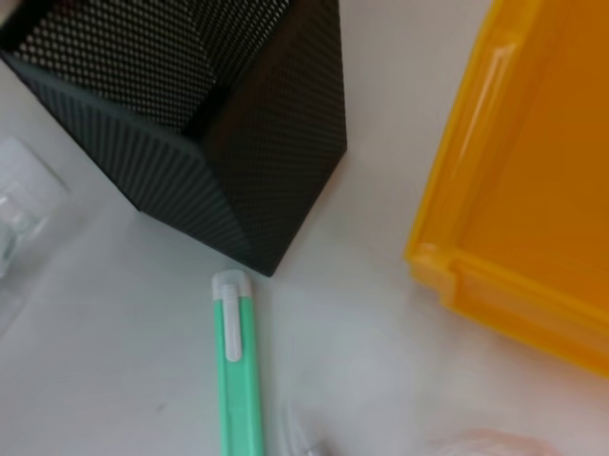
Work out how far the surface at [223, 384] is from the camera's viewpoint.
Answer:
0.220 m
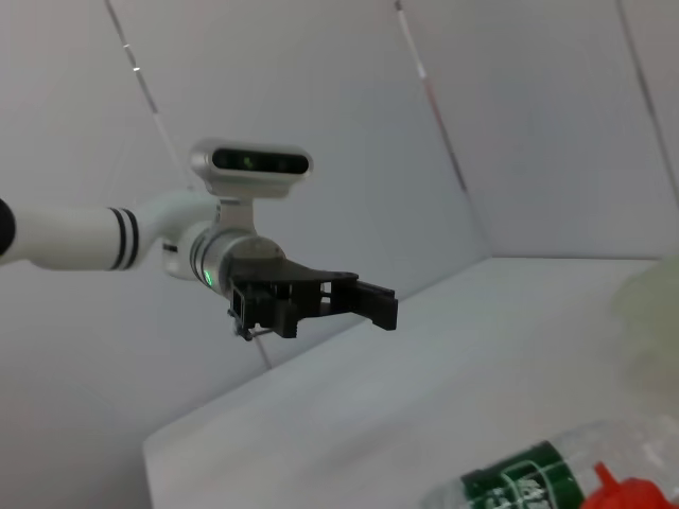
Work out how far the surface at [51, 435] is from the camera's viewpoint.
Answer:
0.870 m
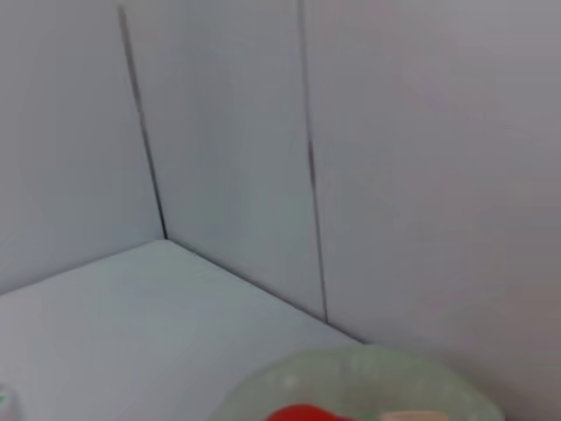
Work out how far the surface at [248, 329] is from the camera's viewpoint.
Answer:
0.621 m
